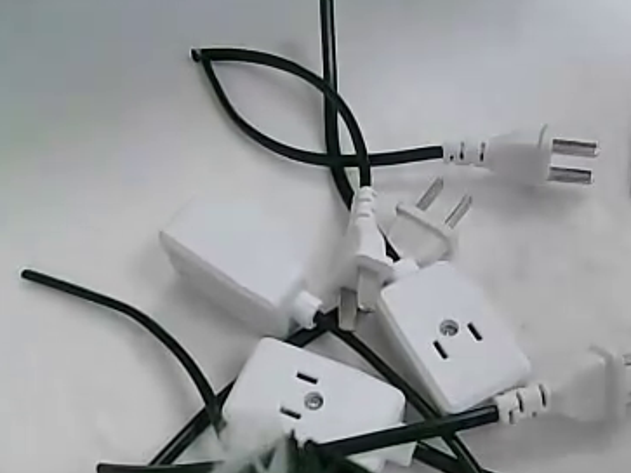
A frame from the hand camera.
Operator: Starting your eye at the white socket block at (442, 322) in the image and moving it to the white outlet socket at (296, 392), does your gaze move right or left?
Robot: Left
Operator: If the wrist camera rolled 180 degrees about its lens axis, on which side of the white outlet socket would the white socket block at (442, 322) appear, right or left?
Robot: Left
